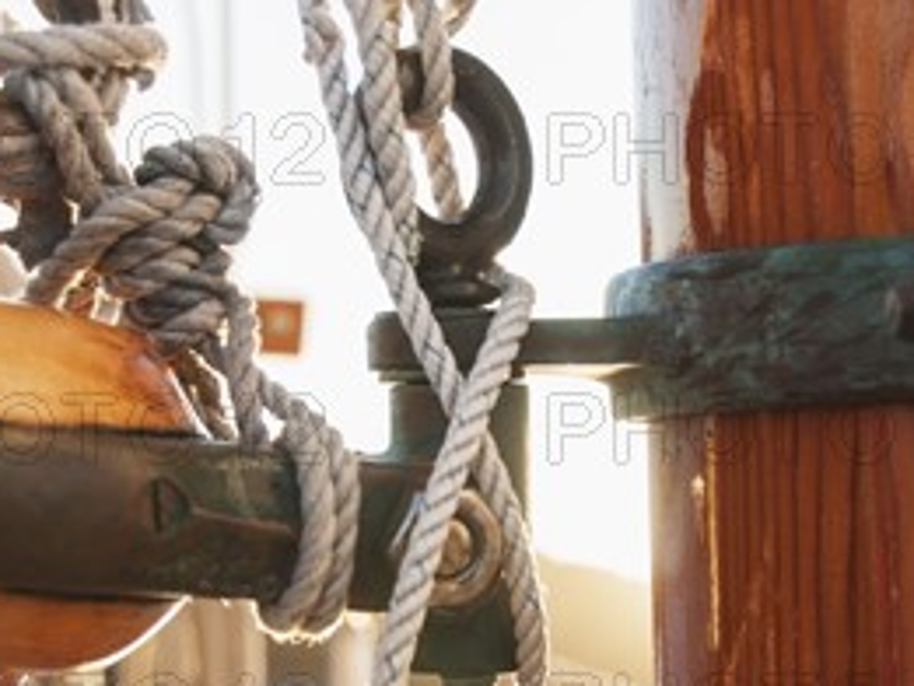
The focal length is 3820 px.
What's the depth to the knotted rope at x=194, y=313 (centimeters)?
About 85.2 cm.
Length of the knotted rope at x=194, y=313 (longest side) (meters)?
Best guess, 0.137 m.
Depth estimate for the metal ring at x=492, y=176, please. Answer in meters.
Approximately 0.883 m.
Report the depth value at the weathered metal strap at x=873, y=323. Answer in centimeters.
Around 85.8 cm.
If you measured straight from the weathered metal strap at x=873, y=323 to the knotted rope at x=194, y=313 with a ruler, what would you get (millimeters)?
Around 152 mm, point to point.
